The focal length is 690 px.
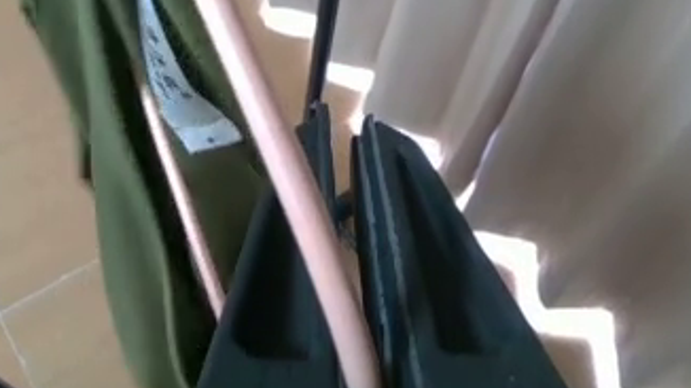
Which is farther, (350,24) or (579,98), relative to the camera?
(350,24)

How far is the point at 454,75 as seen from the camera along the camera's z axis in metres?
1.03

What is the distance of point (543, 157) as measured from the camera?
3.198ft

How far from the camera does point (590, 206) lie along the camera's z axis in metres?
0.98

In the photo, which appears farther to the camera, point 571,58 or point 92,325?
point 92,325

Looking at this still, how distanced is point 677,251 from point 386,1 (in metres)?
0.55

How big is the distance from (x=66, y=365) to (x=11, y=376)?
0.286 feet

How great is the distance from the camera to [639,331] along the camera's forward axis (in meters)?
1.06

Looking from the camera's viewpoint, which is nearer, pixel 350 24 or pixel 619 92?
pixel 619 92

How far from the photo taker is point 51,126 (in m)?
1.32

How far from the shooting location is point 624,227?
936 millimetres

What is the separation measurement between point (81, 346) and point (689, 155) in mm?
924

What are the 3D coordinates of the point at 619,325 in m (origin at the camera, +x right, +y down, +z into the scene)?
(0.417, 0.200, 1.086)

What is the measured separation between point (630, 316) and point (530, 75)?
1.315ft

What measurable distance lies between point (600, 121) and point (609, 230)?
0.18m

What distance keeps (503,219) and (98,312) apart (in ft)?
2.27

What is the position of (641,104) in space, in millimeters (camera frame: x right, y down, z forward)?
(337, -102, 810)

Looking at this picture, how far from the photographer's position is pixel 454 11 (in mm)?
933

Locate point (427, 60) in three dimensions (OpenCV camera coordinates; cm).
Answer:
(12.2, -20.1, 104.4)

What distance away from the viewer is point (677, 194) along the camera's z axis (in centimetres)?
83.0

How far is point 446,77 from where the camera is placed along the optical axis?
3.429 feet
